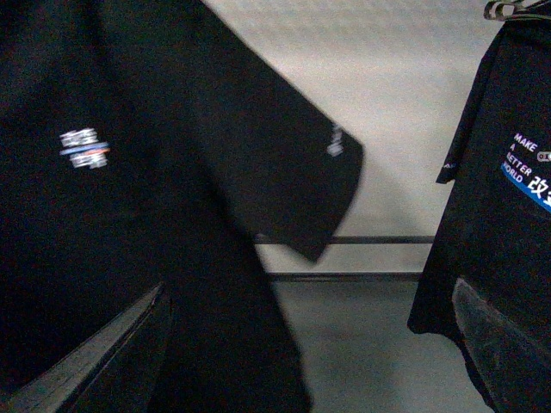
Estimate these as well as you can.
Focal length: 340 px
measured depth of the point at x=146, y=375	3.4 inches
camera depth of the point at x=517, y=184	24.8 inches
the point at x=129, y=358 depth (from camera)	3.0 inches
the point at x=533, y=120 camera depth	23.1 inches
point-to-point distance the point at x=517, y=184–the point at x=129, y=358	29.1 inches
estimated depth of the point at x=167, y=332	3.9 inches
